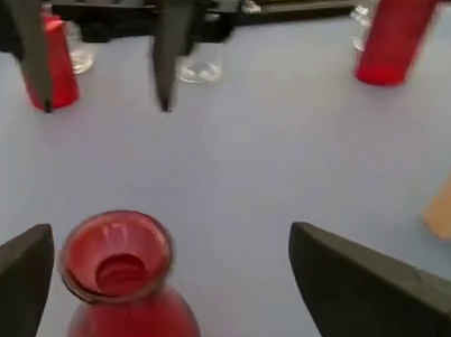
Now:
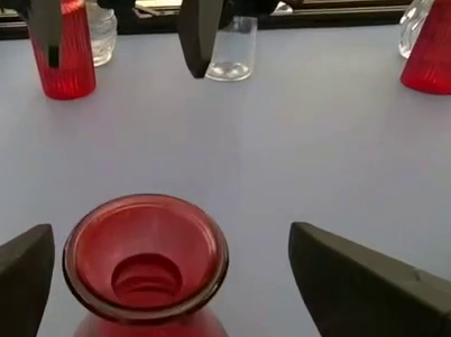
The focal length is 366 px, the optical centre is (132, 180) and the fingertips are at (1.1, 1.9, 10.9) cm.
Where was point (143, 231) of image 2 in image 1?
[115, 238]
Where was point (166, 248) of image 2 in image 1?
[133, 249]
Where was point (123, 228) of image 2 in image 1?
[102, 237]
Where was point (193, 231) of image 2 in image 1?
[150, 236]
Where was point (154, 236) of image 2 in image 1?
[124, 241]
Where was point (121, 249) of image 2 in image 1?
[101, 252]
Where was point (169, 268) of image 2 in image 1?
[137, 263]
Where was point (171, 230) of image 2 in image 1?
[135, 236]
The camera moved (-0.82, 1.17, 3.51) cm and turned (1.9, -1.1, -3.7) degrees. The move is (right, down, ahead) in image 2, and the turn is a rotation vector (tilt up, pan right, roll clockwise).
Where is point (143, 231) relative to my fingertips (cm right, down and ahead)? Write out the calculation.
In image 1: (115, 238)
Lens distortion: small
Without the rotation = (115, 238) rotated by (-1.9, 1.1, 3.7) degrees = (118, 249)
Disparity in x = 118 − 143 = -25 px
Pixels from centre = 118 − 132 = -14 px
Depth = (focal length × move right − pixels from centre × move ahead) ÷ disparity = (366 × (-0.82) − (-14) × 3.51) ÷ (-25) = (-300.12 − (-49.14)) ÷ (-25) = -250.98 ÷ (-25) = 10.0 cm
Right of the camera = (x − centre x) × depth ÷ focal length = (143 − 132) × 10.0 ÷ 366 = 0.3 cm
Down from the camera = (y − centre y) × depth ÷ focal length = (231 − 180) × 10.0 ÷ 366 = 1.4 cm
Offset = (right, down, depth) − fingertips = (0.3, 1.4, 10.0) − (1.1, 1.9, 10.9) = (-0.8, -0.5, -0.9) cm
Would the fingertips close on that exact spot? yes
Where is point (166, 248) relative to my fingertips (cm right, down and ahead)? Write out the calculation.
In image 1: (133, 249)
Lens distortion: small
Without the rotation = (133, 249) rotated by (-1.9, 1.1, 3.7) degrees = (135, 262)
Disparity in x = 135 − 166 = -31 px
Pixels from centre = 135 − 132 = 3 px
Depth = (focal length × move right − pixels from centre × move ahead) ÷ disparity = (366 × (-0.82) − 3 × 3.51) ÷ (-31) = (-300.12 − 10.53) ÷ (-31) = -310.65 ÷ (-31) = 10.0 cm
Right of the camera = (x − centre x) × depth ÷ focal length = (166 − 132) × 10.0 ÷ 366 = 0.9 cm
Down from the camera = (y − centre y) × depth ÷ focal length = (248 − 180) × 10.0 ÷ 366 = 1.9 cm
Offset = (right, down, depth) − fingertips = (0.9, 1.9, 10.0) − (1.1, 1.9, 10.9) = (-0.2, 0.0, -0.9) cm
Would the fingertips close on that exact spot? yes
